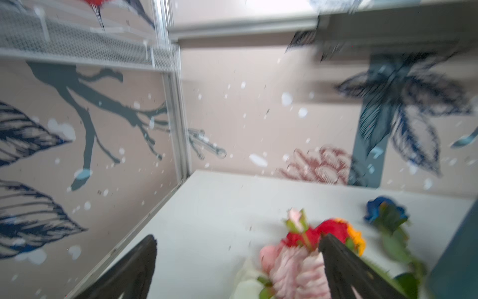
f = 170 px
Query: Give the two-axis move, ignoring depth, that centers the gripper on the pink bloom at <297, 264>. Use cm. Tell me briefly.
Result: It needs 7 centimeters right and 12 centimeters down.
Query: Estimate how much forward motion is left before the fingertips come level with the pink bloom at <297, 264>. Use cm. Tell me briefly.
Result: 6 centimeters forward.
